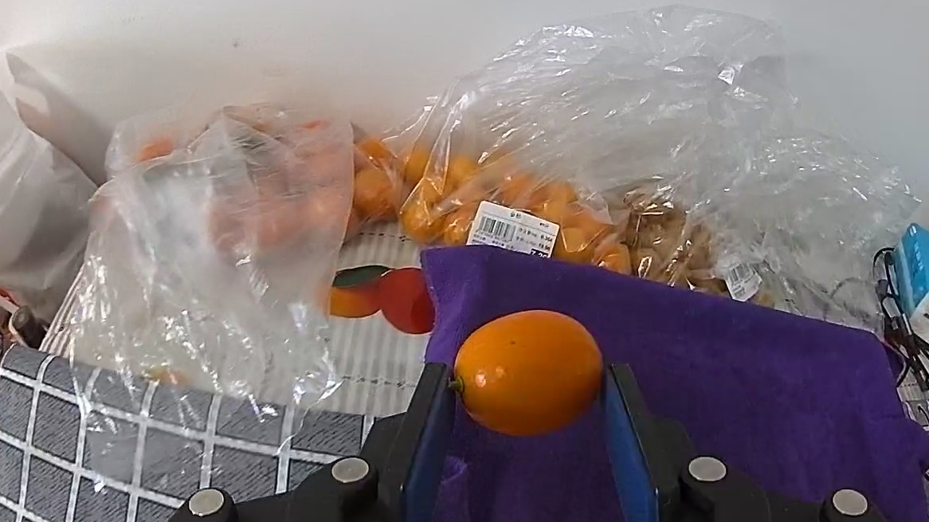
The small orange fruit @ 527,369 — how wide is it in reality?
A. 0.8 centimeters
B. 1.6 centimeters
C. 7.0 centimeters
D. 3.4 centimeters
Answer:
D
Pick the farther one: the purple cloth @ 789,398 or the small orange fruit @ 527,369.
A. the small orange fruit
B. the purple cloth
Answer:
B
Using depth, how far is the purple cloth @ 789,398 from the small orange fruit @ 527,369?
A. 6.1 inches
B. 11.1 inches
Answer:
B
